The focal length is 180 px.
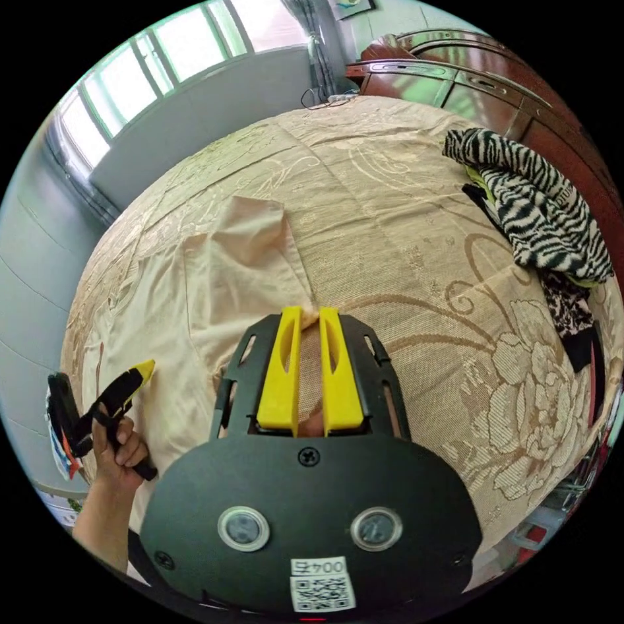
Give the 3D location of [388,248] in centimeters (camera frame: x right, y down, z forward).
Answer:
(10.2, -8.6, 22.6)

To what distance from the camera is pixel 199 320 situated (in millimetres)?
236

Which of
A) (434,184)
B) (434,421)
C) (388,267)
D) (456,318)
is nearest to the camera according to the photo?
(434,421)

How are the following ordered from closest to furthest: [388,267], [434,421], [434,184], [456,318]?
[434,421] → [456,318] → [388,267] → [434,184]

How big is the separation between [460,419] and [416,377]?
0.226 feet

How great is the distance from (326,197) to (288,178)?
0.13m

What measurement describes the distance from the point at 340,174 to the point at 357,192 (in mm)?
83

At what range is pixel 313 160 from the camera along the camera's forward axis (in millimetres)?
360

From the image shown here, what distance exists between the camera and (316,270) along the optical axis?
0.758 feet

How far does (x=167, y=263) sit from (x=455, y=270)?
0.52m

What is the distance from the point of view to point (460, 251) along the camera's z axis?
203 millimetres

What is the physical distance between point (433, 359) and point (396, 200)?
0.871 feet

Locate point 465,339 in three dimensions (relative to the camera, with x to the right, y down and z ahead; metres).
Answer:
(0.167, 0.028, 0.158)

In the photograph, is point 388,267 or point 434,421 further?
point 388,267

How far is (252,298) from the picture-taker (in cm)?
23.4

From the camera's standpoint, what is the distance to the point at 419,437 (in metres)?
0.13

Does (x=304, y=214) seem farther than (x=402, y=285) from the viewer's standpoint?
Yes

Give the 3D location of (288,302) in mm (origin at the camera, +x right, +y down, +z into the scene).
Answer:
(-28, -12, 219)

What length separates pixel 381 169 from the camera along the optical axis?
0.31 metres

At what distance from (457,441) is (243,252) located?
0.37 meters

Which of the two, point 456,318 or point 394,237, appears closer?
point 456,318

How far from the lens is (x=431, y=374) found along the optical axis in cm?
15.4

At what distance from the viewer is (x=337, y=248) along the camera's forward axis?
0.24 metres
